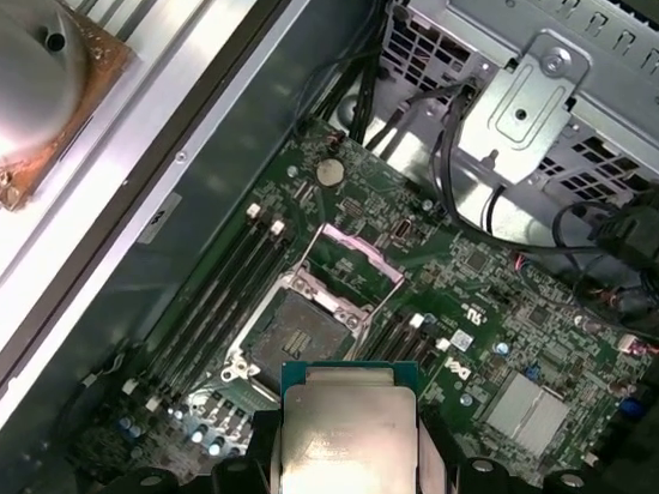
farthest of the point at (478, 6) and the point at (315, 374):
point at (478, 6)
the point at (466, 40) vs the cpu at (349, 441) farther:
point at (466, 40)
nearer the camera, the point at (591, 381) or the point at (195, 214):
point at (195, 214)
distance between the cpu at (349, 441) and the point at (591, 381) (centimeters):
26.3
the point at (594, 127) depth (centimeters):
26.9
the point at (485, 22) observed depth (centimeters):
27.0
